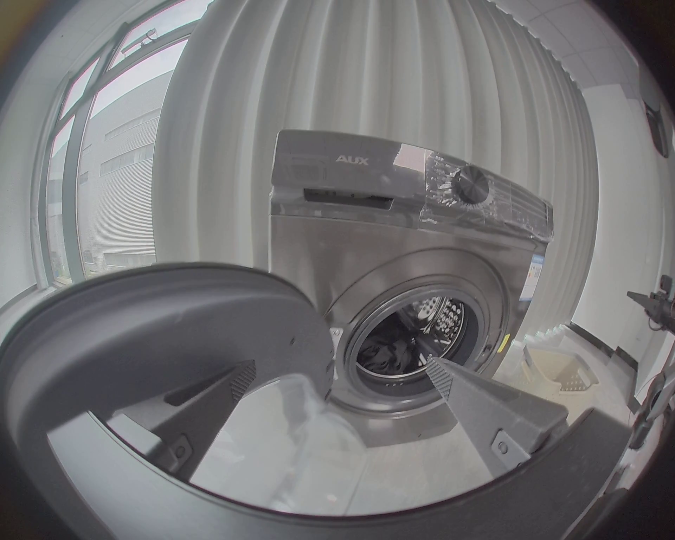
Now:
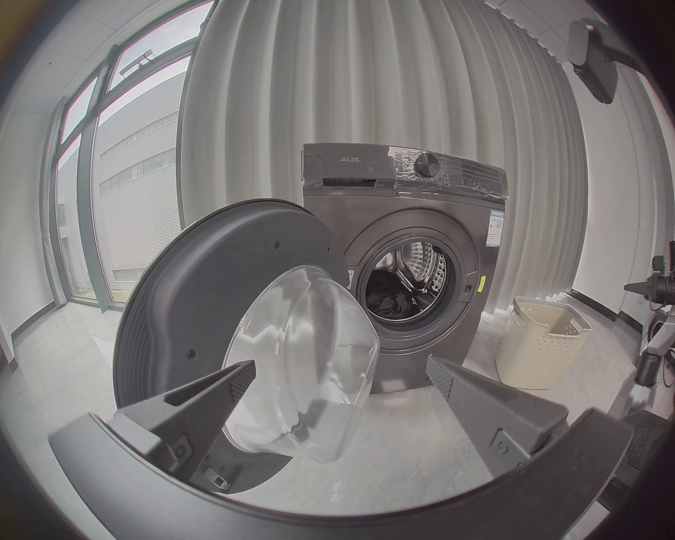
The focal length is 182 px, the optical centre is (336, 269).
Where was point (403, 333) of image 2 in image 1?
[399, 398]
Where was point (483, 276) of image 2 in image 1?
[507, 335]
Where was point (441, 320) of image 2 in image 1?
hidden
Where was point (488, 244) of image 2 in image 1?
[522, 297]
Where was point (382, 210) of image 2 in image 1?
[397, 248]
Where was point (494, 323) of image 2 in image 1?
hidden
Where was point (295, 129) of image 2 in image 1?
[290, 121]
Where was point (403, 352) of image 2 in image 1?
[396, 416]
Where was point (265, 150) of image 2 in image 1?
[250, 144]
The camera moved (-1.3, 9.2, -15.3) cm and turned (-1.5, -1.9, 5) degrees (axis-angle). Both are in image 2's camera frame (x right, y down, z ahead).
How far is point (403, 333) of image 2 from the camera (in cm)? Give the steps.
In image 1: (399, 398)
Lens distortion: too large to triangulate
Depth ≈ 53.3 cm
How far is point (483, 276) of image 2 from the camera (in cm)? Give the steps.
In image 1: (507, 335)
Lens distortion: too large to triangulate
Depth ≈ 47.3 cm
